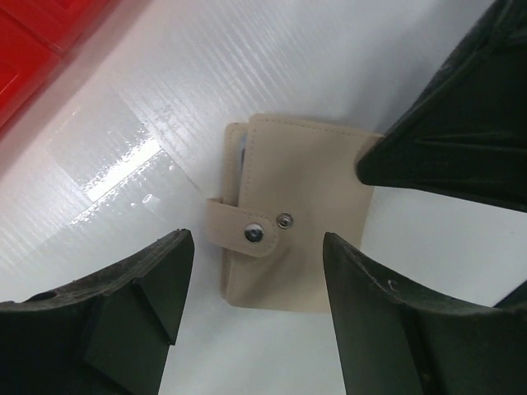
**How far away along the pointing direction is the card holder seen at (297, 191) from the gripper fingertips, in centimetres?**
3.2 centimetres

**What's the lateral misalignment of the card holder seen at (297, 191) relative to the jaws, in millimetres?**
right by 22 millimetres

